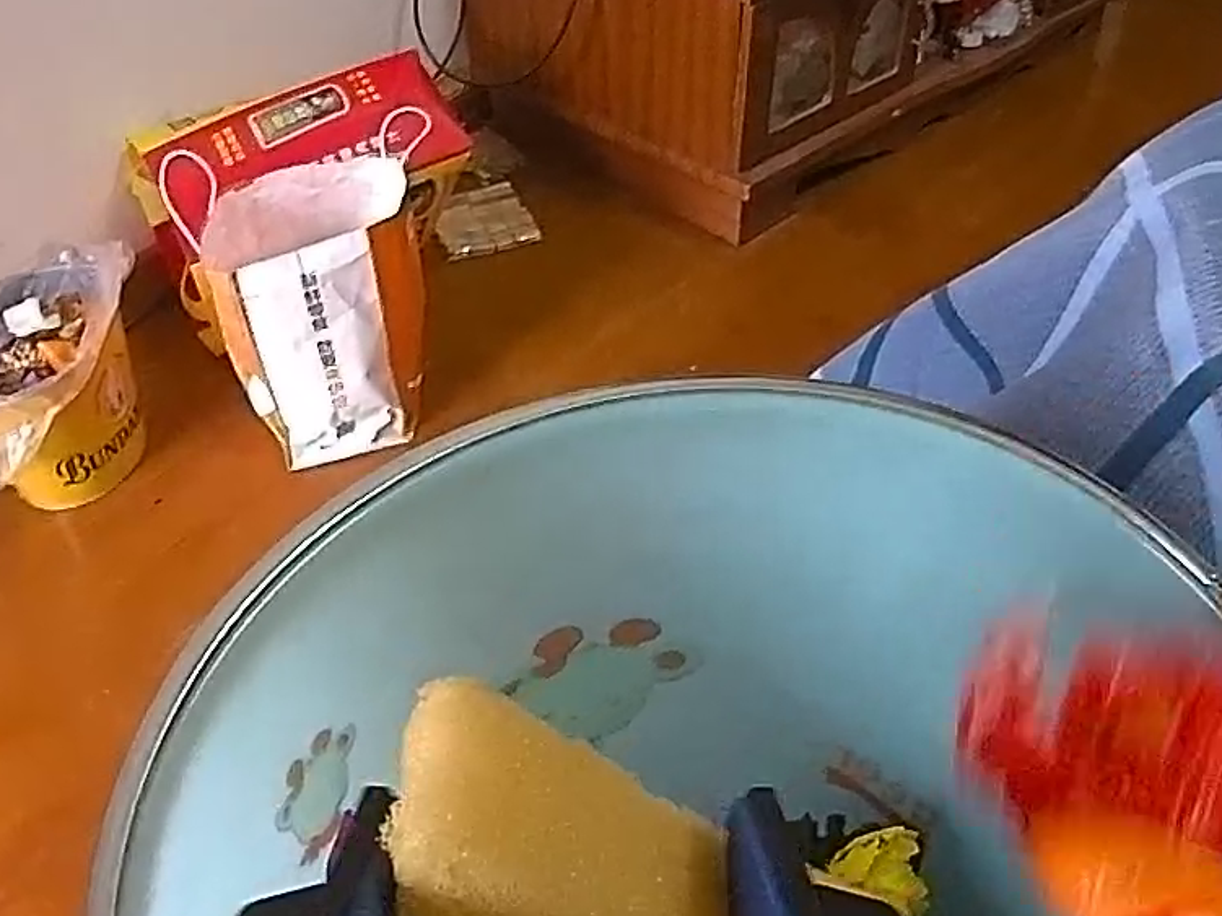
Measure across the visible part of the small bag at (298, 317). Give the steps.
Actual size ≈ 19.5 cm
Endpoints: (219, 333), (420, 293)
Size in pixels = √((420 − 219)² + (333 − 293)²) = 205 px
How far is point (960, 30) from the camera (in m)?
1.352
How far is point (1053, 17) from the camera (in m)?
1.550
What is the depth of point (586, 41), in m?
1.122
